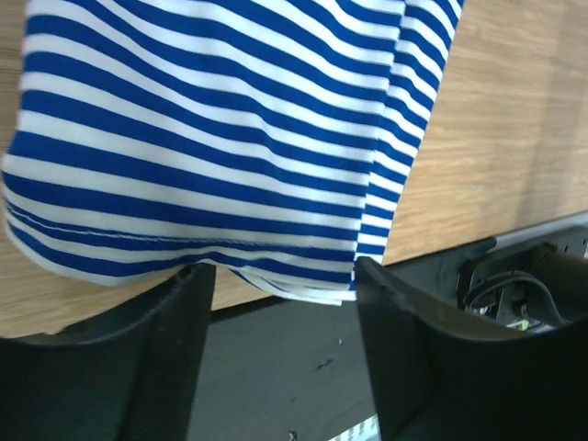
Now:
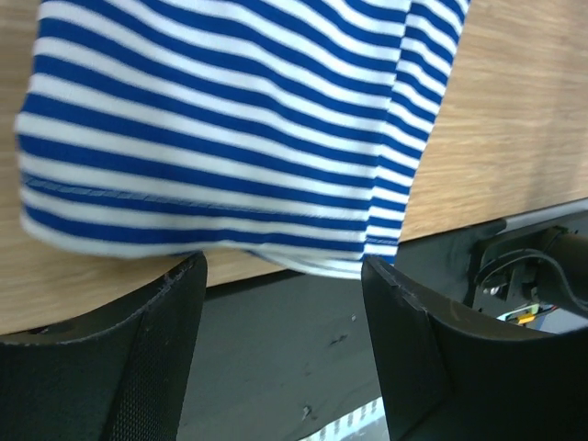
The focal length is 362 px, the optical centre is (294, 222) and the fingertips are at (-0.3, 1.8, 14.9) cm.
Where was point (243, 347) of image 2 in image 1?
[226, 376]
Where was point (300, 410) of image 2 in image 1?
[286, 435]
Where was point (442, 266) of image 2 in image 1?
[431, 287]
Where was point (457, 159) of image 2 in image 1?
[446, 180]
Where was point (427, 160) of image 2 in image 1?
[415, 182]
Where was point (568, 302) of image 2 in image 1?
[555, 321]
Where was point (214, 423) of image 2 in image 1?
out of view
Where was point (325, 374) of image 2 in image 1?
[311, 399]
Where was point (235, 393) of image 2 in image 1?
[218, 422]
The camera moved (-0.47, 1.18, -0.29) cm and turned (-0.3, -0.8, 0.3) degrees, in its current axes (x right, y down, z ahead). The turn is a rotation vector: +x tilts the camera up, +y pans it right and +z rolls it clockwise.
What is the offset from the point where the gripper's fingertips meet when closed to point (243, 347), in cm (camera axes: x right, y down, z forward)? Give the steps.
Same point in image 1: (226, 376)
Lens distortion: small
Without the rotation = (226, 376) rotated by (0.3, 0.8, -0.3) degrees = (232, 374)
Shift in y = 374 - 347 = 27 px
Pixels from centre = 374 - 222 = 152 px
Depth = (focal length * move down - pixels from centre * move ahead) / shift = (362 * 1.18 - 152 * (-0.29)) / 27 = (427.16 - (-44.08)) / 27 = 471.24 / 27 = 17.5 cm
Right of the camera = (x - centre x) * depth / focal length = (243 - 294) * 17.5 / 362 = -2.5 cm
Down from the camera = (y - centre y) * depth / focal length = (347 - 222) * 17.5 / 362 = 6.0 cm
Offset = (right, down, depth) - fingertips = (-2.5, 6.0, 17.5) - (-0.3, 1.8, 14.9) = (-2.2, 4.2, 2.6) cm
Between the fingers? no
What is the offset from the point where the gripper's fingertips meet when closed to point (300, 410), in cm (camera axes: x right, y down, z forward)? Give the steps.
Same point in image 1: (286, 435)
Lens distortion: small, but there's too little parallax to triangulate reliably
Depth by eye: about 20.5 cm
Right of the camera = (x - centre x) * depth / focal length = (300 - 294) * 20.5 / 362 = 0.3 cm
Down from the camera = (y - centre y) * depth / focal length = (410 - 222) * 20.5 / 362 = 10.6 cm
Offset = (right, down, depth) - fingertips = (0.3, 10.6, 20.5) - (-0.3, 1.8, 14.9) = (0.6, 8.8, 5.6) cm
Between the fingers? no
